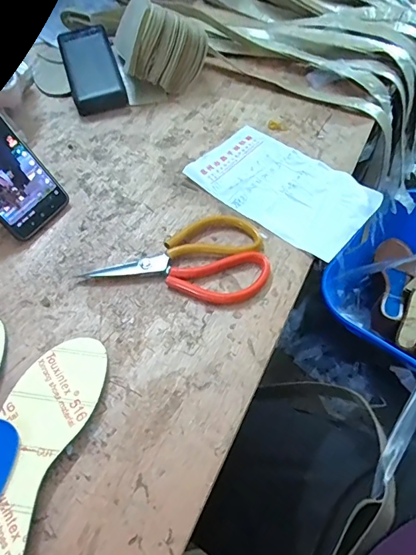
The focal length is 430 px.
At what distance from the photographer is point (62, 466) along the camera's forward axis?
344 millimetres

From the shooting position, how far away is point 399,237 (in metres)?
1.223

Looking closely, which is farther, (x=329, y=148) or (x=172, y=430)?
(x=329, y=148)

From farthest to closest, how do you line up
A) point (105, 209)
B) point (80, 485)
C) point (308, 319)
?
1. point (308, 319)
2. point (105, 209)
3. point (80, 485)

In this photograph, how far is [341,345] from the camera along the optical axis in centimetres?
114.7

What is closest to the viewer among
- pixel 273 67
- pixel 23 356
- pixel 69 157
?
pixel 23 356

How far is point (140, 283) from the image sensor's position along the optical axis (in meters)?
0.442

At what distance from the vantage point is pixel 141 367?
0.390 m

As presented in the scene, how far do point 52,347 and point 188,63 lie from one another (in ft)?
1.419

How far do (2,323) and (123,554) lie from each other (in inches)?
9.15

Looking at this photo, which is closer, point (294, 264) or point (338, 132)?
point (294, 264)

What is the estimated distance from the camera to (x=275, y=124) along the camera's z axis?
1.894 feet

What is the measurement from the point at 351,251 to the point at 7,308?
3.008ft

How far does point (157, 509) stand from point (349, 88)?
0.569 meters

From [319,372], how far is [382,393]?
156 millimetres

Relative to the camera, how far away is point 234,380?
1.249 feet

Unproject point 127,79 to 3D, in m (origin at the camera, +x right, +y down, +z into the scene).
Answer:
(-0.116, -0.285, 0.621)

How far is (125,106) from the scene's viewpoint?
0.615 m

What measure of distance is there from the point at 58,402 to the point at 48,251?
0.584 feet

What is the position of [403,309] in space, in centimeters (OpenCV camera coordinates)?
(47.7, 7.9, 105.4)

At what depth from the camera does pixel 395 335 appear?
104.5 cm

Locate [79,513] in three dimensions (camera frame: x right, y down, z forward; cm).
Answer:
(-9.7, 17.8, 32.5)
